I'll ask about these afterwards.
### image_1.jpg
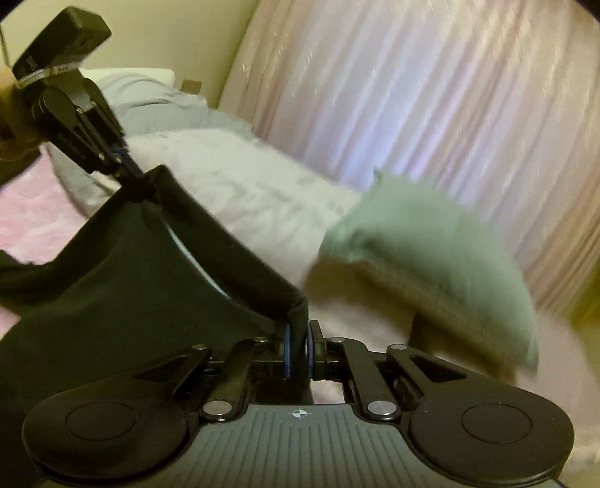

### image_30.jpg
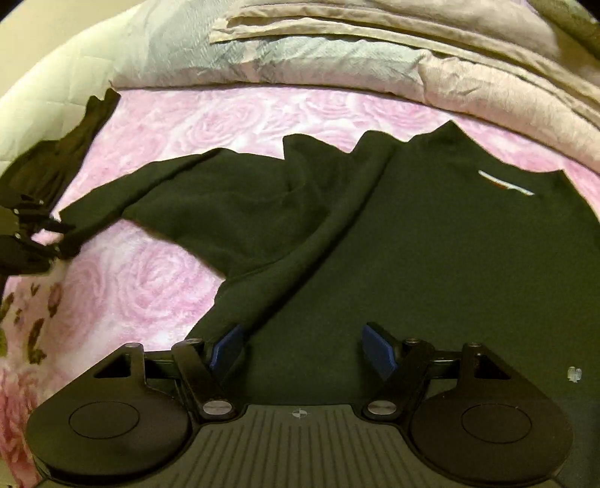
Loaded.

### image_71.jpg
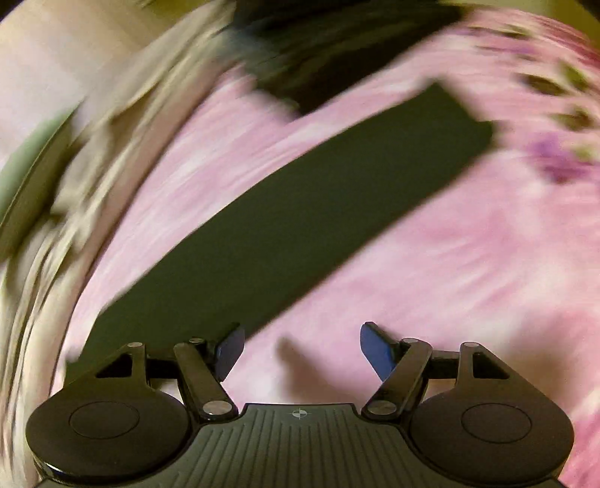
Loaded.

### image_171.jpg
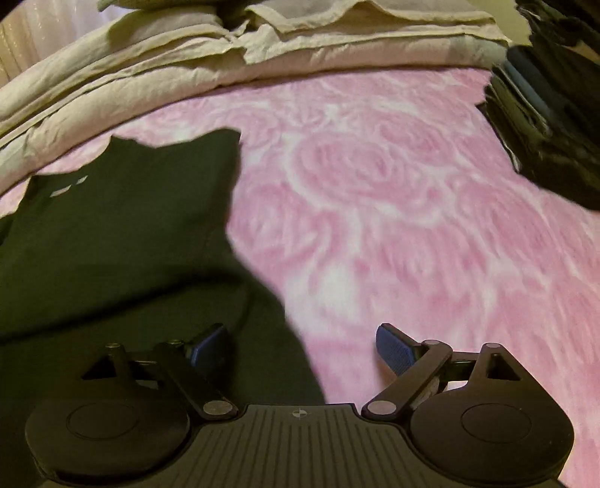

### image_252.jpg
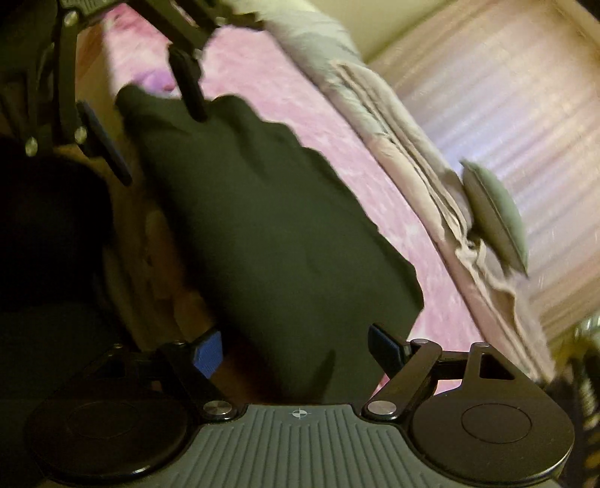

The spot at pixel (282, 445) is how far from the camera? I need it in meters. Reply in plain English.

The camera sees the spot at pixel (282, 445) at a depth of 0.045 m.

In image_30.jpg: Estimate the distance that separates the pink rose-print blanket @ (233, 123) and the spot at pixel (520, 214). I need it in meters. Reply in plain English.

The real-world distance between the pink rose-print blanket @ (233, 123) and the spot at pixel (520, 214) is approximately 0.357 m.

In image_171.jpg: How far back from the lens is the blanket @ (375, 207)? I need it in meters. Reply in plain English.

Judging by eye, the blanket @ (375, 207) is 0.205 m from the camera.

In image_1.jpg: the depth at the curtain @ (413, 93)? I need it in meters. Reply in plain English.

The z-distance from the camera to the curtain @ (413, 93) is 1.097 m.

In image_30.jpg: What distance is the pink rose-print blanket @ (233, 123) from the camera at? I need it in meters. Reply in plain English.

The pink rose-print blanket @ (233, 123) sits 0.335 m from the camera.

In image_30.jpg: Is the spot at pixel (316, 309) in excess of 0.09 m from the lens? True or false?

True.

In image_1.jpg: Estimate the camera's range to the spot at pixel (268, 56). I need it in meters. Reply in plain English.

Seen from the camera, the spot at pixel (268, 56) lies at a depth of 1.315 m.

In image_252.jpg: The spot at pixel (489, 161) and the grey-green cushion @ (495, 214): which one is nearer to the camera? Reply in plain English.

Looking at the spot at pixel (489, 161) and the grey-green cushion @ (495, 214), what sits nearer the lens is the grey-green cushion @ (495, 214).

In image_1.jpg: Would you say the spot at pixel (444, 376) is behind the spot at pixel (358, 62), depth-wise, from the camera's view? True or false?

False.

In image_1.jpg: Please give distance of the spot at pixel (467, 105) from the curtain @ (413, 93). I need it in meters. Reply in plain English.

The real-world distance between the spot at pixel (467, 105) and the curtain @ (413, 93) is approximately 0.281 m.

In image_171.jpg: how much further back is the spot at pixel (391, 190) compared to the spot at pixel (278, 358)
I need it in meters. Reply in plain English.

Measured from the camera, the spot at pixel (391, 190) sits behind the spot at pixel (278, 358) by 0.066 m.

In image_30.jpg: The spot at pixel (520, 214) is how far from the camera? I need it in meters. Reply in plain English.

The depth of the spot at pixel (520, 214) is 0.191 m.

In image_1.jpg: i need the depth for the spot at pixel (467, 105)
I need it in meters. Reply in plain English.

The spot at pixel (467, 105) lies at roughly 0.991 m from the camera.

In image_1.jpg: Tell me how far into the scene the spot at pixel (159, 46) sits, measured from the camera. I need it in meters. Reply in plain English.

From where the picture was taken, the spot at pixel (159, 46) is about 1.041 m away.

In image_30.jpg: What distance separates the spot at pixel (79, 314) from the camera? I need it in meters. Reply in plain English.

From where the picture was taken, the spot at pixel (79, 314) is about 0.218 m away.

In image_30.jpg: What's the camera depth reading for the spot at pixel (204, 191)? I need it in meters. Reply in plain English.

Seen from the camera, the spot at pixel (204, 191) lies at a depth of 0.255 m.

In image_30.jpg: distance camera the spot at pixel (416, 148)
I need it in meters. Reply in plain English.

The distance between the camera and the spot at pixel (416, 148) comes out to 0.251 m.

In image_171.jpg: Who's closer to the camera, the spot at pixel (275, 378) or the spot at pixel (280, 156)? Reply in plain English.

Out of the spot at pixel (275, 378) and the spot at pixel (280, 156), closest to the camera is the spot at pixel (275, 378).

